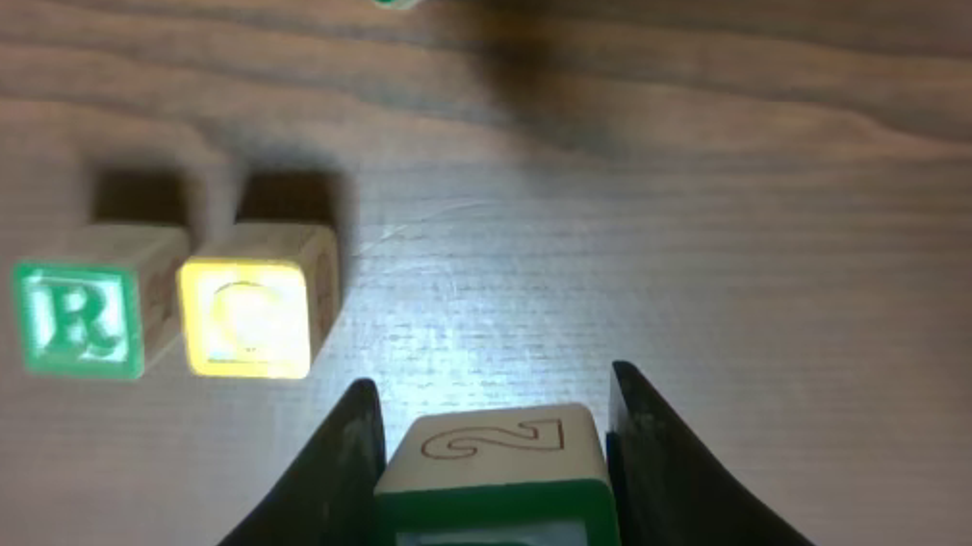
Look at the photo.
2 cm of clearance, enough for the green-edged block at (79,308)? no
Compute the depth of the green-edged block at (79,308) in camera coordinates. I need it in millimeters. 151 mm
